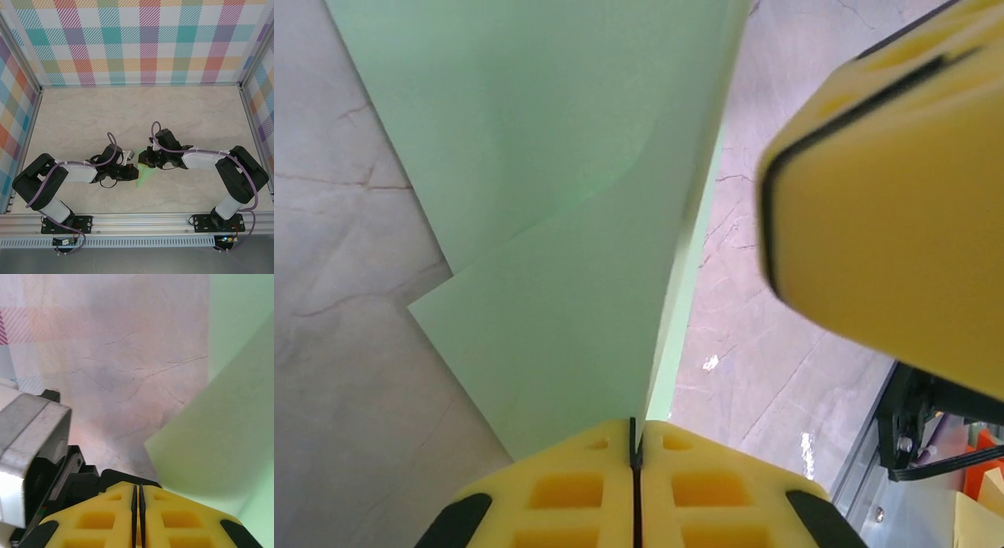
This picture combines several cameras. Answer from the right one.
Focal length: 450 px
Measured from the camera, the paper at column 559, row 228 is 88 millimetres away.
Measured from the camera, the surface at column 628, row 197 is 94 millimetres away.
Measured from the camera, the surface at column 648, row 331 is 94 millimetres away.
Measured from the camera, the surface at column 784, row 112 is 170 millimetres away.
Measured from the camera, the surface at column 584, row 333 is 89 millimetres away.
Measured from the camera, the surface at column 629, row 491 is 63 millimetres away.
